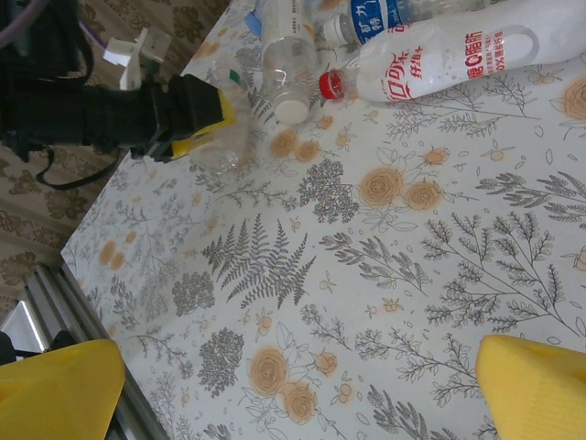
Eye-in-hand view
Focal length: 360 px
Hand cam up/down from the tool axis for the blue label @ (x=371, y=18) = up
the blue label @ (x=371, y=18) lateral offset relative to the gripper = right: 78 mm
tool-frame up/down offset to the white-labelled bottle @ (x=289, y=55) = up: 70 mm
the white-labelled bottle @ (x=289, y=55) side-to-side offset relative to the gripper = left: 5 mm
